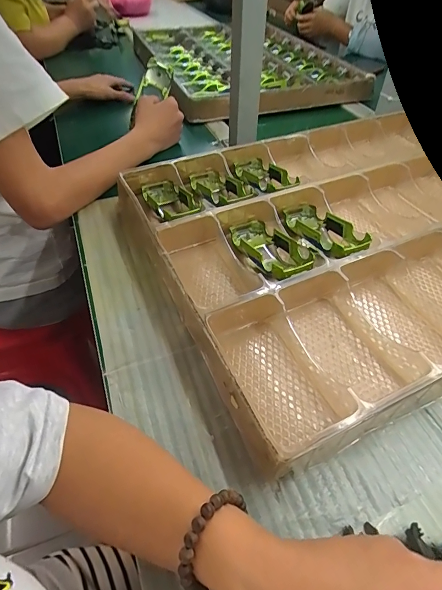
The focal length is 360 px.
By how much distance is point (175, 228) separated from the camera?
458 mm

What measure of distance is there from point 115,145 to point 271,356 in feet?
1.435

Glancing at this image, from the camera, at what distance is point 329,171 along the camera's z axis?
21.79 inches

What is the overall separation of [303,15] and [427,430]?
1.251 metres

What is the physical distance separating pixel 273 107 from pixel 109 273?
22.58 inches

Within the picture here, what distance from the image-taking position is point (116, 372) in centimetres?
37.2

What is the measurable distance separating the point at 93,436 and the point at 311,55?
110.0 centimetres

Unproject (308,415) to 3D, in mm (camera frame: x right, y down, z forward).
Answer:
(80, 109, 332)

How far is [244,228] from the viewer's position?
1.634 feet

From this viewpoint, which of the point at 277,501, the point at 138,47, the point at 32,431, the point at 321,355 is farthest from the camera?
the point at 138,47

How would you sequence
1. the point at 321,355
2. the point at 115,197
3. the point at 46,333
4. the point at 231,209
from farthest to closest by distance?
the point at 46,333 → the point at 115,197 → the point at 231,209 → the point at 321,355

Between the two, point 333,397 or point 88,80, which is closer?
point 333,397

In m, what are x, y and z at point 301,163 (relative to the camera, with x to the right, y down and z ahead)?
(0.144, -0.234, 0.651)

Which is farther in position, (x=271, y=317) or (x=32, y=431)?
(x=271, y=317)

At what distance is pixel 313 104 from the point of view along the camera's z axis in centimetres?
82.4

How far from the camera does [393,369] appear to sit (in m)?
0.368

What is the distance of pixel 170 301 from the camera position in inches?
17.34

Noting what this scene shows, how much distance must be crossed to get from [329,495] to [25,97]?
523 mm

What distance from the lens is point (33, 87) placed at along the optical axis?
41.7 centimetres

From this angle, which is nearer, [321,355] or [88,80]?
[321,355]

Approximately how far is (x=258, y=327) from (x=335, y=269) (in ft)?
0.343

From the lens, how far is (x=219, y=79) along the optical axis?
0.842 meters

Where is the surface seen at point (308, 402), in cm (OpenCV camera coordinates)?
(8.2, 10.1, 34.2)
